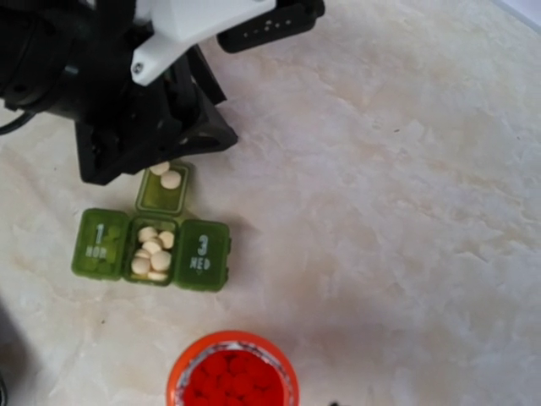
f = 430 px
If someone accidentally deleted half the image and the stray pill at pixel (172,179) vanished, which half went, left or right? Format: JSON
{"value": "left"}
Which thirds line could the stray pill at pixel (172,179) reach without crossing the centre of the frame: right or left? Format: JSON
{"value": "left"}
